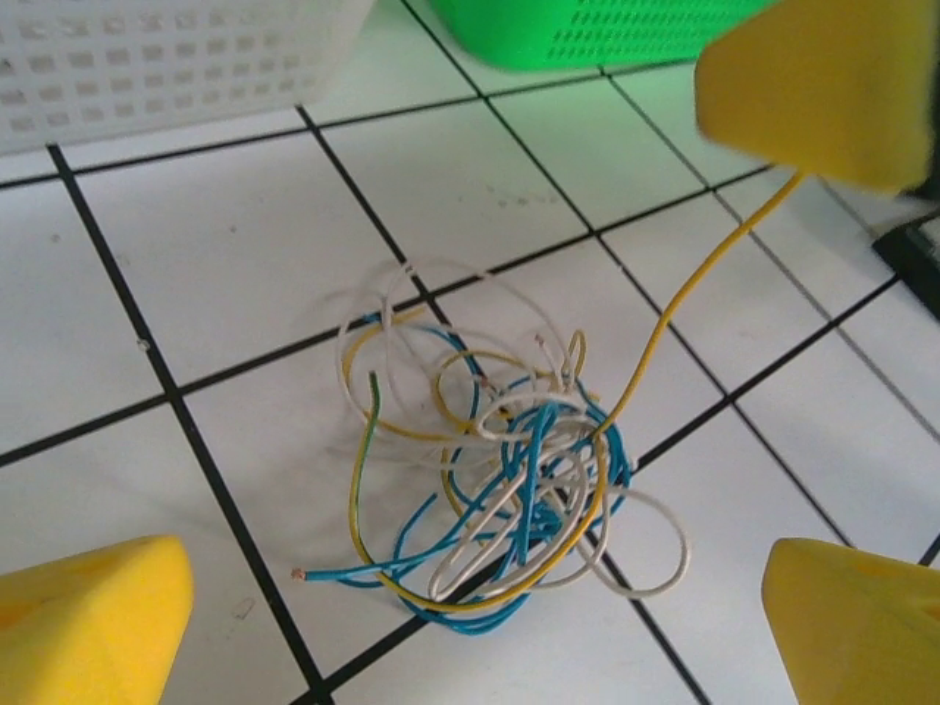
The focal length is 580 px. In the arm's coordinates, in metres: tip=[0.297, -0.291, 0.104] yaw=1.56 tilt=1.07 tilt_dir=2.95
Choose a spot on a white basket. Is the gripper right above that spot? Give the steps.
White basket: at (93, 69)
Spot straight below the gripper: (371, 639)
Gap right in the image ≈ -0.115 m
Gap up in the image ≈ 0.156 m
Image right, in the arm's axes = (cos(yaw), sin(yaw)) = (cos(1.56), sin(1.56)) = (0.011, 1.000)
Image up, in the arm's axes = (-sin(yaw), cos(yaw)) = (-1.000, 0.011)
Move = gap right × image right + gap up × image up = -0.115 × (0.011, 1.000) + 0.156 × (-1.000, 0.011) = (-0.157, -0.113) m
Target = tip + move = (0.297, -0.291) + (-0.157, -0.113) = (0.140, -0.404) m
Length of the move = √((-0.157)² + (-0.113)²) = 0.193 m
Lined up (within 0.02 m)? 0.193 ≥ 0.02, so no
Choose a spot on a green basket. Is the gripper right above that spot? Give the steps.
Green basket: at (526, 35)
Spot straight below the gripper: (371, 639)
Gap right in the image ≈ 0.047 m
Gap up in the image ≈ 0.282 m
Image right, in the arm's axes = (cos(yaw), sin(yaw)) = (cos(1.56), sin(1.56)) = (0.011, 1.000)
Image up, in the arm's axes = (-sin(yaw), cos(yaw)) = (-1.000, 0.011)
Move = gap right × image right + gap up × image up = 0.047 × (0.011, 1.000) + 0.282 × (-1.000, 0.011) = (-0.281, 0.050) m
Target = tip + move = (0.297, -0.291) + (-0.281, 0.050) = (0.016, -0.241) m
Length of the move = √((-0.281)² + 0.050²) = 0.285 m
Lined up (within 0.02 m)? 0.285 ≥ 0.02, so no
